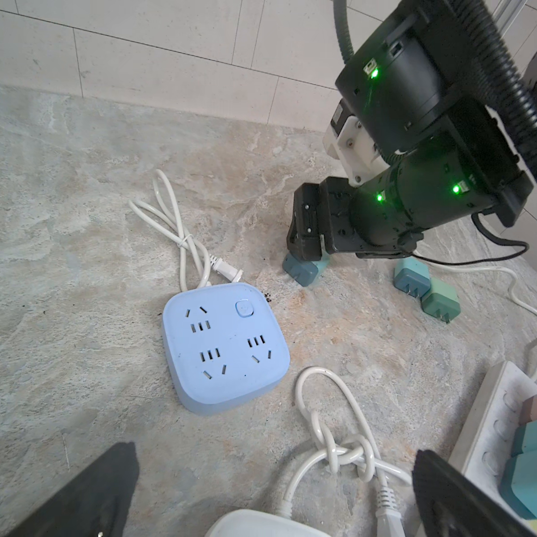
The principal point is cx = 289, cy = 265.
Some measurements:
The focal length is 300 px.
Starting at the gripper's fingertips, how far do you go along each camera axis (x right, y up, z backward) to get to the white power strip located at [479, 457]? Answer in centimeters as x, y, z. (18.3, -9.2, -17.3)
